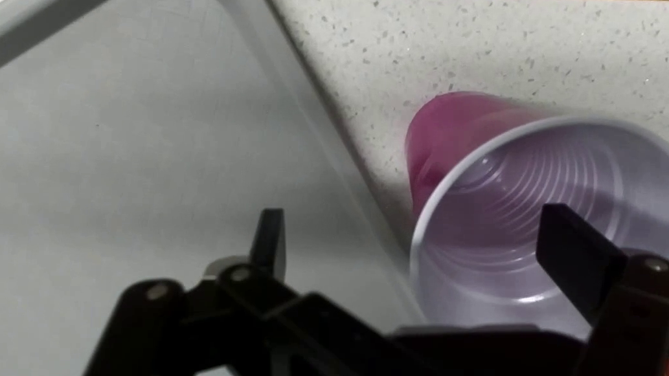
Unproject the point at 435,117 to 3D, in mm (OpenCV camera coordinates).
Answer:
(46, -32, 214)

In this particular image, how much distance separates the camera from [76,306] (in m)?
0.292

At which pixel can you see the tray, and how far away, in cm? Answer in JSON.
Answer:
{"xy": [131, 158], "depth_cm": 25.5}

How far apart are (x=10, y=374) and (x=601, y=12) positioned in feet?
1.353

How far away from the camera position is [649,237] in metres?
0.171

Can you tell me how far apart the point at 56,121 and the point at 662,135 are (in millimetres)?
329

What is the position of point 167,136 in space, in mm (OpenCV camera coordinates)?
(-90, -27, 251)

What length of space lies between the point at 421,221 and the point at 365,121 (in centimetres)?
11.8

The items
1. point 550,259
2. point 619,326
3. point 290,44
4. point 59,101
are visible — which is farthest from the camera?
point 59,101

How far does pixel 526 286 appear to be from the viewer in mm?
204

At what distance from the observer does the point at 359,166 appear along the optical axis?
0.871 feet

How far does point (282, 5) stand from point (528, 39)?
0.413ft

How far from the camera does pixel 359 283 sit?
0.293m

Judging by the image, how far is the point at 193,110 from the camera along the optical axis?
246mm

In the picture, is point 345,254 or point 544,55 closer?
point 544,55

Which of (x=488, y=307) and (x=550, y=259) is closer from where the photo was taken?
(x=550, y=259)

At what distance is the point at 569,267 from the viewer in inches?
5.67

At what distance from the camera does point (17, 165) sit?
25.4 cm
